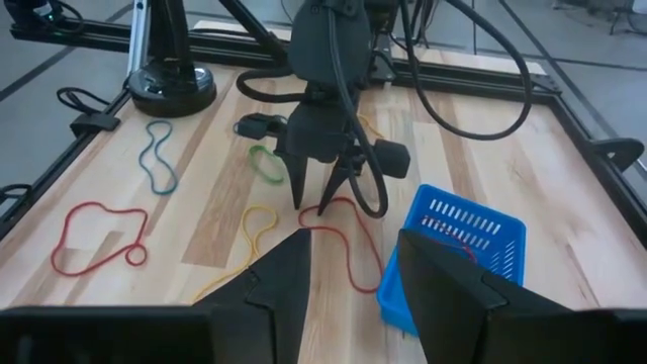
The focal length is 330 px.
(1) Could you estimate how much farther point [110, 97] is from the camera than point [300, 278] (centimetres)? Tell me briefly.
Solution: Close to 42.8 centimeters.
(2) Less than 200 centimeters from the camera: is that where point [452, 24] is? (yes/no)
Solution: no
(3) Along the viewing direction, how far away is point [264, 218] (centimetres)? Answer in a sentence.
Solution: I'd estimate 38.2 centimeters.
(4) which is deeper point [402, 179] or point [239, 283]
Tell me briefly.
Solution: Point [402, 179], I'd say.
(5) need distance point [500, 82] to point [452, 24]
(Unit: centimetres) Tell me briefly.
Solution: About 288.7 centimeters apart.
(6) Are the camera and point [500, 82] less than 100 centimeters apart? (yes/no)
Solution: yes
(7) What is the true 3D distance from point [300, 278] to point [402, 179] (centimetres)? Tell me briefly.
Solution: Straight line: 38.0 centimeters.
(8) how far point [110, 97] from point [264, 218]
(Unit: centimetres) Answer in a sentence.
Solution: That's roughly 34.3 centimeters.
